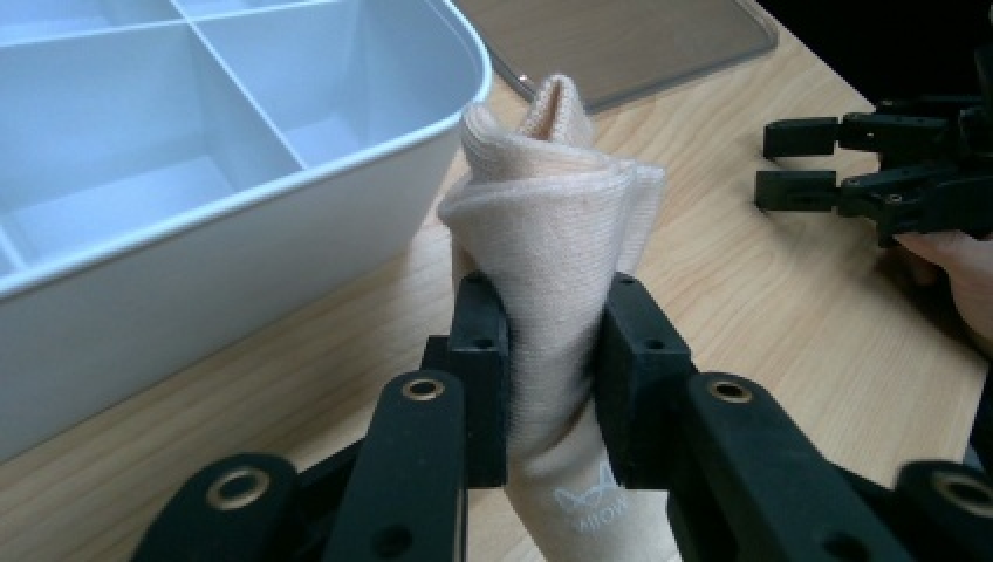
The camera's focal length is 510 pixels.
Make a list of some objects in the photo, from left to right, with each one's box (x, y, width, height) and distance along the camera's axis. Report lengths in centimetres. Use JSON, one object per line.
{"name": "white plastic divided box", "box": [0, 0, 489, 459], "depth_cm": 17.8}
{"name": "translucent gray plastic lid", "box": [457, 0, 321, 112], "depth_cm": 33.1}

